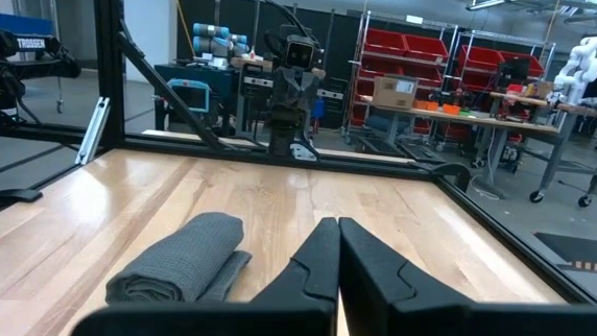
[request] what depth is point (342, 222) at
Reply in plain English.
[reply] Close to 10.3 centimetres.
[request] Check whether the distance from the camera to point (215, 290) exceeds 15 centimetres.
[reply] Yep
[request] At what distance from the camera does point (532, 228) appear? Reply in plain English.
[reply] It's roughly 252.2 centimetres from the lens.
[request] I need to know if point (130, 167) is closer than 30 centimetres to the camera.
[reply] Nope
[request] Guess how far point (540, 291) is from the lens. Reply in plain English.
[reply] That's 41.0 centimetres.
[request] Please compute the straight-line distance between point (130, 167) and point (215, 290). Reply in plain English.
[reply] It comes to 39.7 centimetres.
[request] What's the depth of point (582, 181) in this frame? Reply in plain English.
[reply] I'd estimate 374.9 centimetres.
